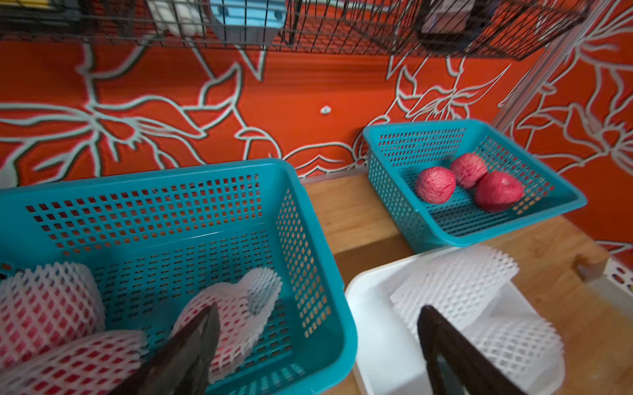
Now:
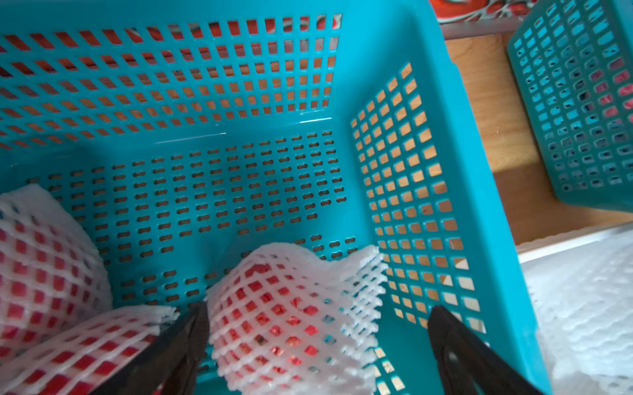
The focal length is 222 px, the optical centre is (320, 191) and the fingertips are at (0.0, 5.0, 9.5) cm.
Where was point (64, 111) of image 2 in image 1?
[99, 231]
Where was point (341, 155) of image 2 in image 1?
[271, 242]
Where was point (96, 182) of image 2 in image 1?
[111, 273]
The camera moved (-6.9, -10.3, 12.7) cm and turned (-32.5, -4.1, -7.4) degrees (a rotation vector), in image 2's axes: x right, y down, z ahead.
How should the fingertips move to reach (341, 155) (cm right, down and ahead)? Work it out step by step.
Same point in image 1: (271, 242)
Lens distortion: small
Without the rotation = (271, 242) rotated by (32.5, 4.1, 7.4) degrees = (288, 106)
Parallax in x = 288 - 341 = -53 px
Pixels from centre = 288 - 320 = -32 px
Depth = (focal length · move right - pixels from centre · move ahead) / parallax = (222 · (-6.9) - (-32) · 12.7) / (-53) = (-1531.8 - (-406.4)) / (-53) = -1125.4 / (-53) = 21.2 cm
Right of the camera ≈ 2.0 cm
Down from the camera ≈ -3.2 cm
Offset = (right, down, depth) - fingertips = (2.0, -3.2, 21.2) - (0.0, 5.0, 9.5) = (2.0, -8.2, 11.7) cm
Between the fingers? no
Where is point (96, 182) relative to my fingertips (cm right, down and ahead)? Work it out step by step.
Same point in image 1: (111, 273)
Lens distortion: small, but non-square pixels can throw off triangulation
Estimated depth ≈ 18.2 cm
Right of the camera = (x - centre x) · depth / focal length = (96 - 320) · 18.2 / 222 = -18.4 cm
Down from the camera = (y - centre y) · depth / focal length = (182 - 191) · 18.2 / 222 = -0.7 cm
Offset = (right, down, depth) - fingertips = (-18.4, -0.7, 18.2) - (0.0, 5.0, 9.5) = (-18.4, -5.7, 8.7) cm
Between the fingers? no
